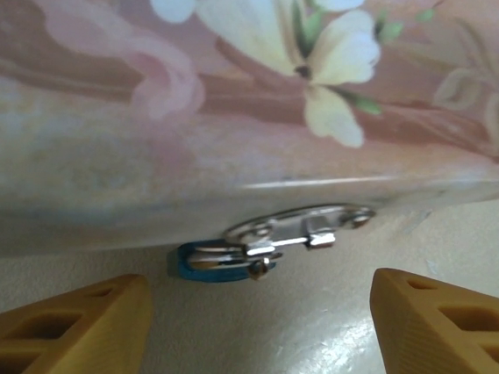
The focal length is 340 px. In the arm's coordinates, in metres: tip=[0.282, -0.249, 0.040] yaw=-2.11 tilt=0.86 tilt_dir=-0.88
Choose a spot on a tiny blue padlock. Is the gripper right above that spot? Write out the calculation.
Tiny blue padlock: at (207, 265)
Where the gripper would land: (233, 285)
Gap right in the picture ≈ -0.016 m
Gap up in the picture ≈ 0.005 m
Picture right, in the arm's axes = (cos(yaw), sin(yaw)) = (cos(-2.11), sin(-2.11)) = (-0.513, -0.858)
Picture up, in the arm's axes = (-sin(yaw), cos(yaw)) = (0.858, -0.513)
Move = gap right × picture right + gap up × picture up = -0.016 × (-0.513, -0.858) + 0.005 × (0.858, -0.513) = (0.012, 0.011) m
New position = tip + move = (0.282, -0.249) + (0.012, 0.011) = (0.294, -0.238) m
Distance to move = √(0.012² + 0.011²) = 0.016 m
Lined up (within 0.02 m)? 0.016 < 0.02, so yes
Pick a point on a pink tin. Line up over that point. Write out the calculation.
Pink tin: at (240, 84)
Where the gripper would land: (233, 285)
Gap right in the picture ≈ -0.027 m (measured parallel to the ground, though from here the point appears right of the landing spot)
Gap up in the picture ≈ 0.021 m
Picture right, in the arm's axes = (cos(yaw), sin(yaw)) = (cos(-2.11), sin(-2.11)) = (-0.513, -0.858)
Picture up, in the arm's axes = (-sin(yaw), cos(yaw)) = (0.858, -0.513)
Move = gap right × picture right + gap up × picture up = -0.027 × (-0.513, -0.858) + 0.021 × (0.858, -0.513) = (0.032, 0.012) m
New position = tip + move = (0.282, -0.249) + (0.032, 0.012) = (0.314, -0.237) m
Distance to move = √(0.032² + 0.012²) = 0.034 m
Lined up before moving (within 0.02 m)? 0.034 ≥ 0.02, so no
